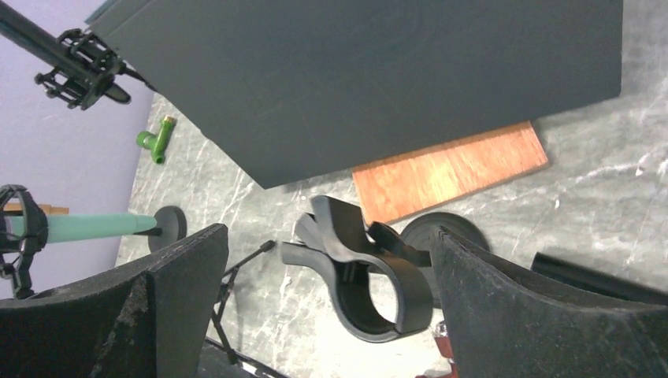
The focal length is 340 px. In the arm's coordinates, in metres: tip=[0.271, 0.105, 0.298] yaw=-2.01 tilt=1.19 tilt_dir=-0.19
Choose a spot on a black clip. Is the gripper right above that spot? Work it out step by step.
Black clip: at (337, 251)
Going straight down, the gripper lands at: (397, 243)
Offset right in the picture ≈ -0.023 m
Offset up in the picture ≈ -0.007 m
Picture right, in the arm's axes = (cos(yaw), sin(yaw)) = (cos(-2.01), sin(-2.01)) = (-0.425, -0.905)
Picture up, in the arm's axes = (-sin(yaw), cos(yaw)) = (0.905, -0.425)
Move = offset right × picture right + offset up × picture up = -0.023 × (-0.425, -0.905) + (-0.007) × (0.905, -0.425) = (0.003, 0.024) m
Goal = tip + move = (0.271, 0.105) + (0.003, 0.024) = (0.274, 0.129) m
Distance to move = √(0.003² + 0.024²) = 0.024 m
Lined up (within 0.02 m)? 0.024 ≥ 0.02, so no
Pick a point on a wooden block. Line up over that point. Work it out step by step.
Wooden block: at (406, 183)
Going straight down, the gripper lands at: (397, 243)
Offset right in the picture ≈ -0.064 m (as if seen from straight overhead; perspective puts the point's pixel right of the landing spot)
Offset up in the picture ≈ 0.091 m
Picture right, in the arm's axes = (cos(yaw), sin(yaw)) = (cos(-2.01), sin(-2.01)) = (-0.425, -0.905)
Picture up, in the arm's axes = (-sin(yaw), cos(yaw)) = (0.905, -0.425)
Move = offset right × picture right + offset up × picture up = -0.064 × (-0.425, -0.905) + 0.091 × (0.905, -0.425) = (0.110, 0.019) m
Goal = tip + move = (0.271, 0.105) + (0.110, 0.019) = (0.381, 0.124) m
Distance to move = √(0.110² + 0.019²) = 0.112 m
Lined up before the move (within 0.02 m)? 0.112 ≥ 0.02, so no
